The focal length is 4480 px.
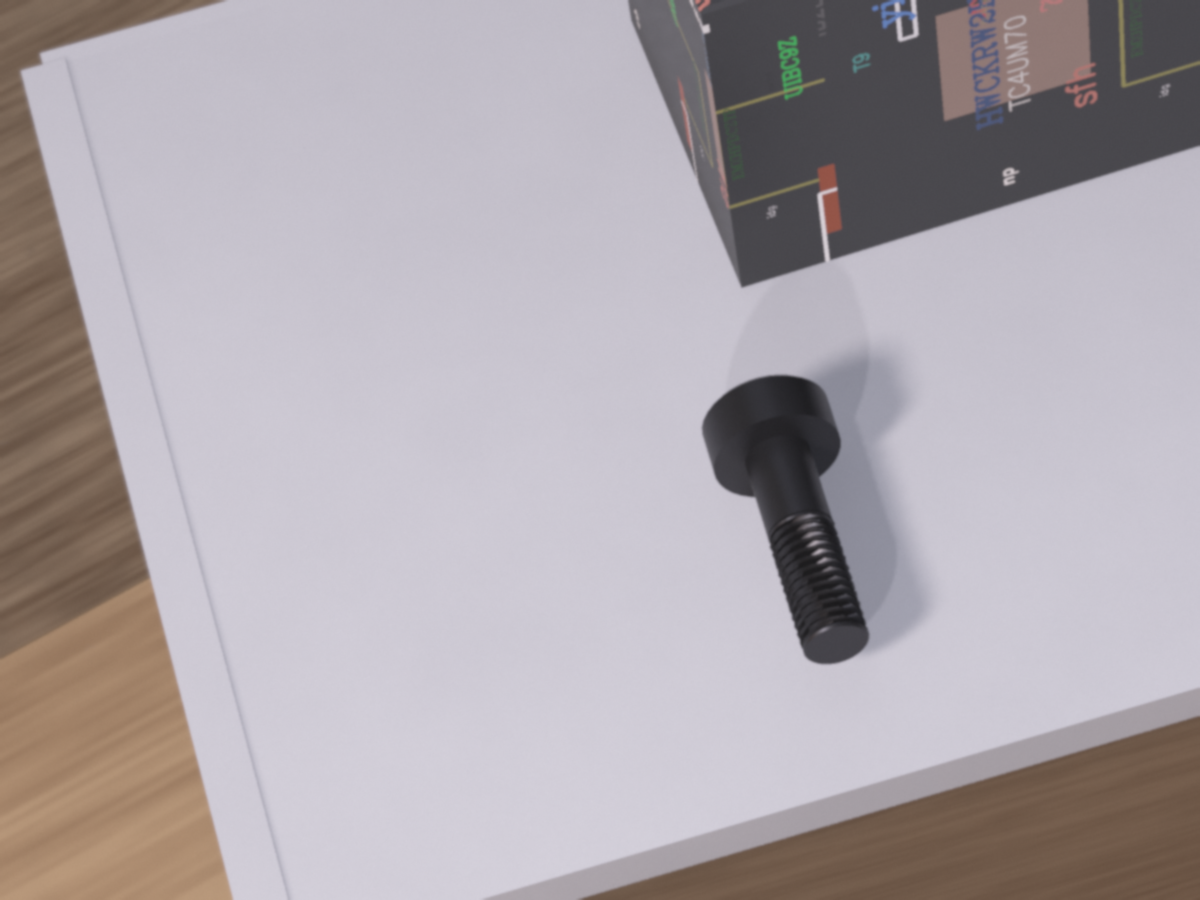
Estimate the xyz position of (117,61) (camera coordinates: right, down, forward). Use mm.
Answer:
(-93, -75, 862)

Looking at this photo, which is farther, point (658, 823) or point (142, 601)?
point (142, 601)

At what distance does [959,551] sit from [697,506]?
0.05m

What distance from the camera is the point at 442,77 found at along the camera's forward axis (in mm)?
850

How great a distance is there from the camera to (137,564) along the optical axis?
7.568 feet

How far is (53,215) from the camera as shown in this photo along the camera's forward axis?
8.042 feet

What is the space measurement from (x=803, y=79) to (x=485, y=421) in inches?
3.39

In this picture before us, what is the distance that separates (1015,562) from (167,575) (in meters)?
0.15

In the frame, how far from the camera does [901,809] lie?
2.698 feet

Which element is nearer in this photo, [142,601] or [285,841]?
[285,841]

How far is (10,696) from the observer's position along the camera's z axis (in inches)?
46.54

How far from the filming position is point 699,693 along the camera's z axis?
76.2 centimetres

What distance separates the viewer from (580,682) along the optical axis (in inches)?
30.17

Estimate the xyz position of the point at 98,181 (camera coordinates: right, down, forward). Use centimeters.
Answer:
(-9.5, -5.1, 84.5)

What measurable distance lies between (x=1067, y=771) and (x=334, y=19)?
0.20 m

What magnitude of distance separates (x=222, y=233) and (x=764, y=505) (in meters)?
0.13

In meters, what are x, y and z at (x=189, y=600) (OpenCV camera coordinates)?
(-0.072, 0.026, 0.785)

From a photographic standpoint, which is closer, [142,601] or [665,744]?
[665,744]

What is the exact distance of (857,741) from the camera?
75.3cm

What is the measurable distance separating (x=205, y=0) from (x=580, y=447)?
5.800ft

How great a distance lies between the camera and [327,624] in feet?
2.56
